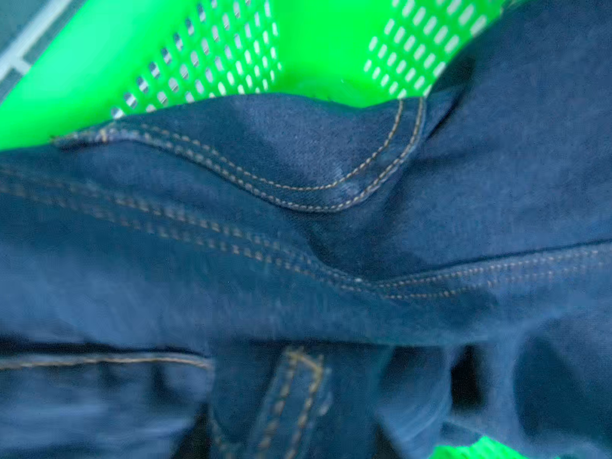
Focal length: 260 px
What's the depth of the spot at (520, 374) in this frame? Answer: roughly 12.8cm
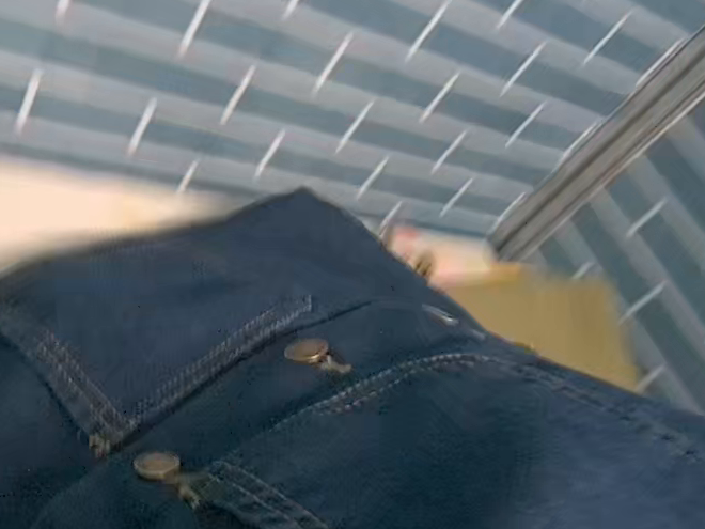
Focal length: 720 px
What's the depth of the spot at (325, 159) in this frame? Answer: roughly 72.2cm
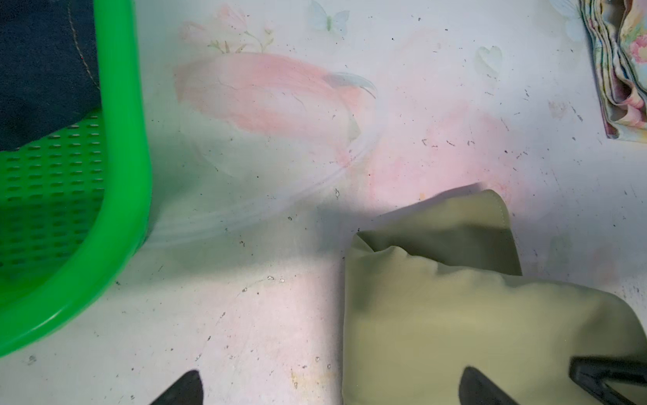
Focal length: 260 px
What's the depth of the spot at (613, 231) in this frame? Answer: roughly 30.0cm
